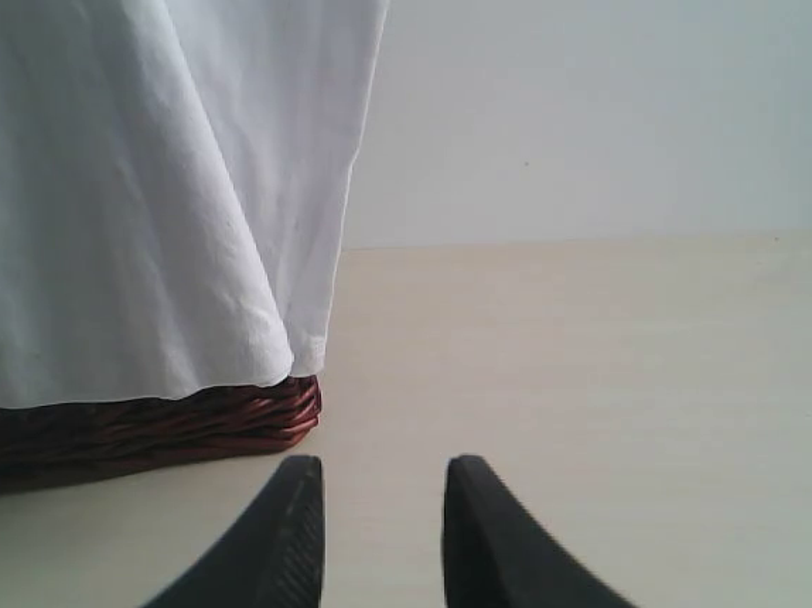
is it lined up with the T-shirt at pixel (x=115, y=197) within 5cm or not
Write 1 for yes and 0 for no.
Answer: 0
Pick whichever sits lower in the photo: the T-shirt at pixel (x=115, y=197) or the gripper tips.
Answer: the gripper tips
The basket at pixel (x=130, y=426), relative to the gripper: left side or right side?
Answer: left
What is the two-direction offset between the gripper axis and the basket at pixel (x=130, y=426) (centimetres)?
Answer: left 14.4 and down 13.5
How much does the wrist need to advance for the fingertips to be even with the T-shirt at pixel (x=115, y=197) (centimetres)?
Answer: 17.7
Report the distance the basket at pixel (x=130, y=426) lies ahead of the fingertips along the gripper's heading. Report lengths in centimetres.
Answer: 26.2
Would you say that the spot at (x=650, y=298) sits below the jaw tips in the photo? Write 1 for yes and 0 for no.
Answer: 0
